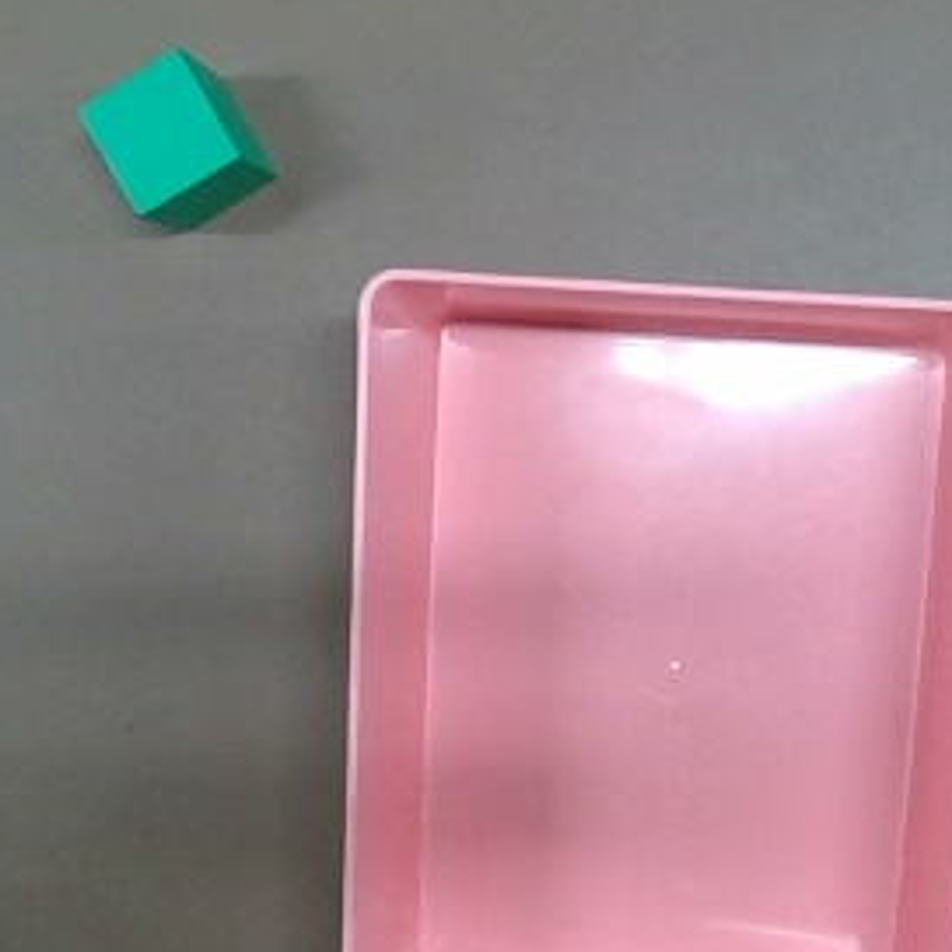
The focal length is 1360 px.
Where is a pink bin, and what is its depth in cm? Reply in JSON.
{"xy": [673, 708], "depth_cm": 61.5}
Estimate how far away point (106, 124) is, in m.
0.54
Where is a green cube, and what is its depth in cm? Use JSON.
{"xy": [173, 141], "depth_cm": 54.2}
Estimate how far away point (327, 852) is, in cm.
63.1
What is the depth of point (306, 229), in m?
0.59
